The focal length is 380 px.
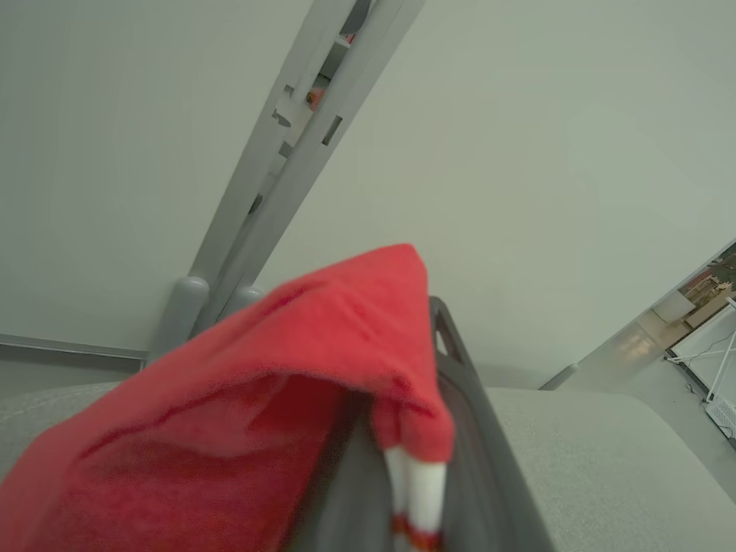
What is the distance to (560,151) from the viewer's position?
51.4cm

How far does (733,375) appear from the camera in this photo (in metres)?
2.66

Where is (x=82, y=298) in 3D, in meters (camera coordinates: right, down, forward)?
(-0.349, 0.028, 0.483)

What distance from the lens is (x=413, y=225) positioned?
0.54 meters

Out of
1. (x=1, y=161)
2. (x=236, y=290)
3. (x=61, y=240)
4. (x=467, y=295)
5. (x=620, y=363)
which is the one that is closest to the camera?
(x=1, y=161)

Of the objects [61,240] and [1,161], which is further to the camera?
[61,240]

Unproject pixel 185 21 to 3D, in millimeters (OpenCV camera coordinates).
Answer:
(-156, -218, 326)

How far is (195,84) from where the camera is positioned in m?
0.36

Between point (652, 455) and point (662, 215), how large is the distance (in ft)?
1.45

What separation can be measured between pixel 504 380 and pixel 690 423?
2.38 m

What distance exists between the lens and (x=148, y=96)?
14.05 inches

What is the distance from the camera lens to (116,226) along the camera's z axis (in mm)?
433

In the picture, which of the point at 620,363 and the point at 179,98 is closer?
the point at 179,98

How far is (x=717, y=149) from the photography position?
0.59m

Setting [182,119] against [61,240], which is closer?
[182,119]

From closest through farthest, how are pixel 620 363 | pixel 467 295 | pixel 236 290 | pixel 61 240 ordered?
pixel 61 240, pixel 236 290, pixel 467 295, pixel 620 363

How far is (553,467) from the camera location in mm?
395

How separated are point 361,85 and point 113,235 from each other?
32.2cm

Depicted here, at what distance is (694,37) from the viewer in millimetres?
433

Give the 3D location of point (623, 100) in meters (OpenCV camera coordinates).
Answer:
(0.349, -0.242, 0.476)

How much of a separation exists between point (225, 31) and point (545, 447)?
1.765 feet

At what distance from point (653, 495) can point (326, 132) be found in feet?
2.08

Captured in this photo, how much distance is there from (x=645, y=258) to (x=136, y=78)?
92.2 centimetres
